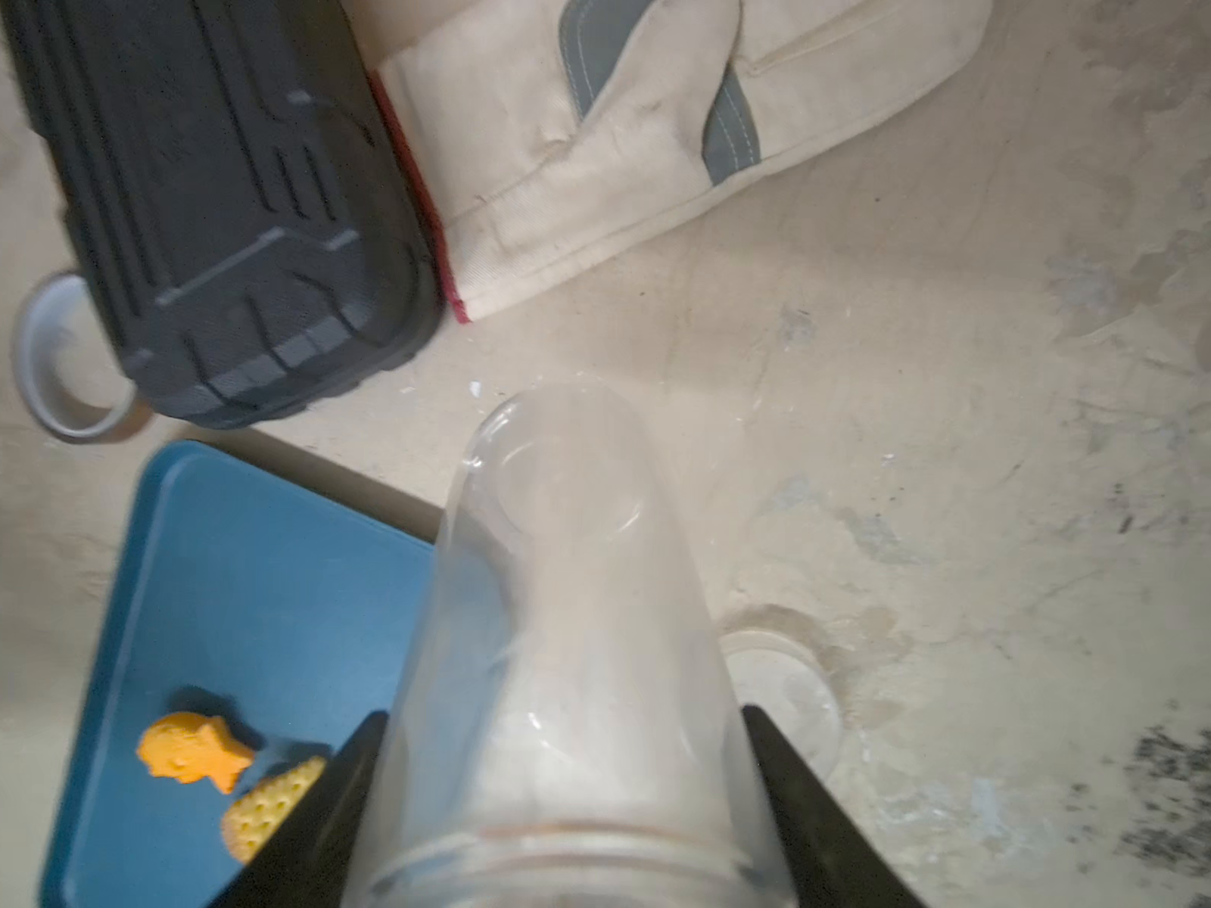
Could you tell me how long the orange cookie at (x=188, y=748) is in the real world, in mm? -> 60 mm
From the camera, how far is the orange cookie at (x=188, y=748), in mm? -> 271 mm
